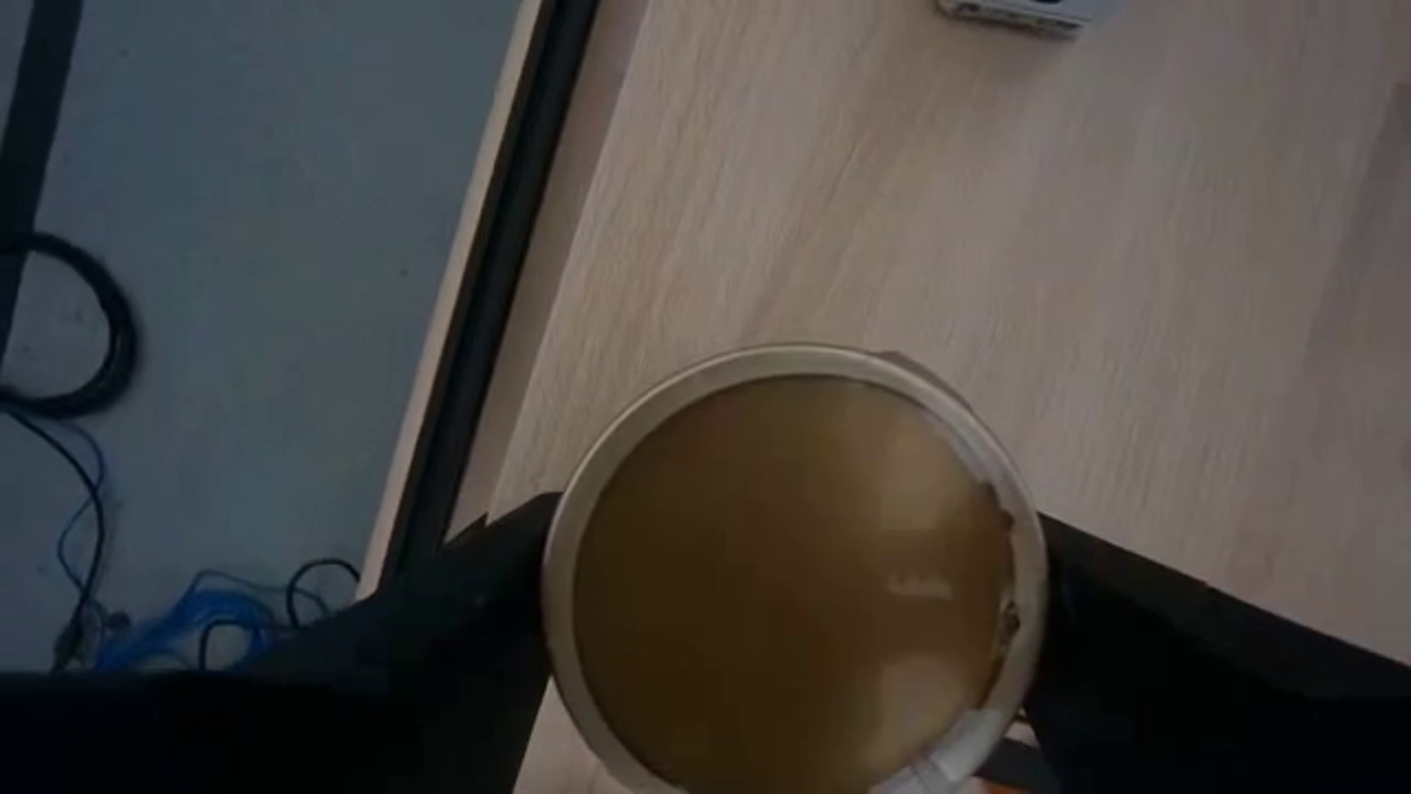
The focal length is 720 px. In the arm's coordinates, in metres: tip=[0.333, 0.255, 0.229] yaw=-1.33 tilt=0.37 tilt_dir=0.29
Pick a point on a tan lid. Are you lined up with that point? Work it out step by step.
Tan lid: pixel (783, 561)
Going straight down, the gripper lands at: (776, 529)
Offset right in the image ≈ 0.000 m
Offset up in the image ≈ 0.000 m
Image right, in the arm's axes = (cos(yaw), sin(yaw)) = (cos(-1.33), sin(-1.33)) = (0.238, -0.971)
Image up, in the arm's axes = (-sin(yaw), cos(yaw)) = (0.971, 0.238)
Move = offset right * image right + offset up * image up = 0.000 * (0.238, -0.971) + 0.000 * (0.971, 0.238) = (0.000, 0.000) m
Goal = tip + move = (0.333, 0.255) + (0.000, 0.000) = (0.333, 0.255) m
Distance to move = sqrt(0.000^2 + 0.000^2) = 0.000 m
Lined up (within 0.02 m)? 0.000 < 0.02, so yes
